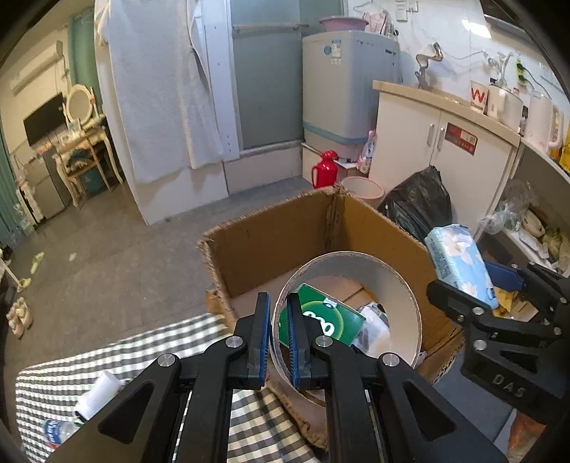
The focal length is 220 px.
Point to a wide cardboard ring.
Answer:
[407, 315]

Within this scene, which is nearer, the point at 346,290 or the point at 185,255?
the point at 346,290

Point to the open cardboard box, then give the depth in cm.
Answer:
(271, 242), 32.3 cm

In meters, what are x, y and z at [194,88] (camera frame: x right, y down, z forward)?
(-0.435, -0.825, 0.887)

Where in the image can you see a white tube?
(98, 390)

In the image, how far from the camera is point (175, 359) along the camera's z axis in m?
0.063

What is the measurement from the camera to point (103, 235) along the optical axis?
50.70 inches

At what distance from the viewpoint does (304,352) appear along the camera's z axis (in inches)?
2.91

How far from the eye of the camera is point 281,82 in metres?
1.127

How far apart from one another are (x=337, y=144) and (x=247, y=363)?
127.0 centimetres

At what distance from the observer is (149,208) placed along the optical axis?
123.6cm

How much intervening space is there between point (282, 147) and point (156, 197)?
3.020 ft

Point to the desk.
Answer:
[143, 353]

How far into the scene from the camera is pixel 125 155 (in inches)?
36.98

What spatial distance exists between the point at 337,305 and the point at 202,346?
177 mm

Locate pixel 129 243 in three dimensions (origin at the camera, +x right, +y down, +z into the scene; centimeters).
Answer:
(-95.5, -0.7, 120.0)

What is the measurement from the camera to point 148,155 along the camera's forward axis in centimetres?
99.7

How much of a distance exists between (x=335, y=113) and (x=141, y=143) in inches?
42.12

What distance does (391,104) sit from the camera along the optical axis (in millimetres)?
779

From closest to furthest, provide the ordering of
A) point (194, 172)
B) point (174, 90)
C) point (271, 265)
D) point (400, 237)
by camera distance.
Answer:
point (400, 237)
point (271, 265)
point (174, 90)
point (194, 172)

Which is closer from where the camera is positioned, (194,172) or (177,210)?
(194,172)

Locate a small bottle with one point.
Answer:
(57, 431)
